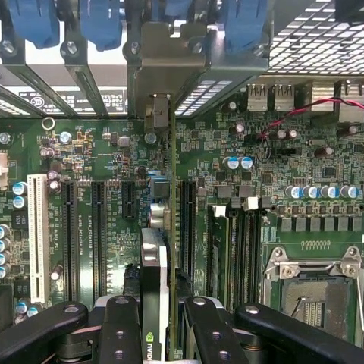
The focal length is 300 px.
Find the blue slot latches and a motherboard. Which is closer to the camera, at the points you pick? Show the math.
Blue slot latches: at (101, 20), depth ≈ 8.4 cm
Motherboard: at (109, 151), depth ≈ 20.7 cm
Comparison: 8.4 < 20.7
Closer to the camera: blue slot latches
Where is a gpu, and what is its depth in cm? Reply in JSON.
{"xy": [154, 281], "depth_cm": 12.9}
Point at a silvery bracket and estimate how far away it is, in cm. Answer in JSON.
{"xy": [158, 75], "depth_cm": 10.8}
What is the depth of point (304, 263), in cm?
21.4
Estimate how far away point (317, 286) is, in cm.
21.7
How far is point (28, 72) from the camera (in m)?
0.106
